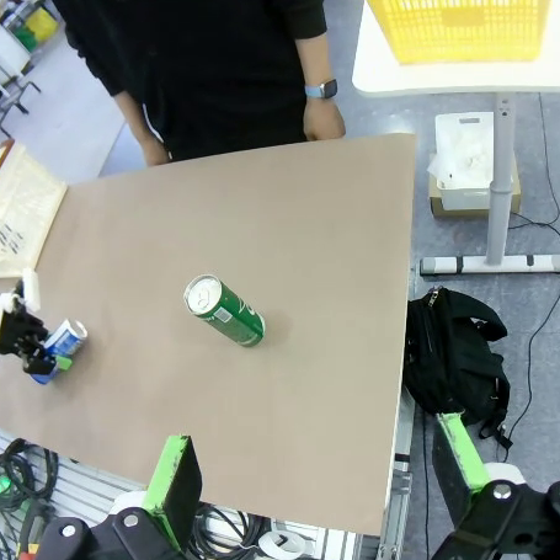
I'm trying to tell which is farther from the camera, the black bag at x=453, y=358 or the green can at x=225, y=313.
The black bag, by depth.
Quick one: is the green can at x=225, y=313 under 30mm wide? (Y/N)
N
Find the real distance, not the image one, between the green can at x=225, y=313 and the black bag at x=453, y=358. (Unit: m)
Roughly 0.694m in a straight line.
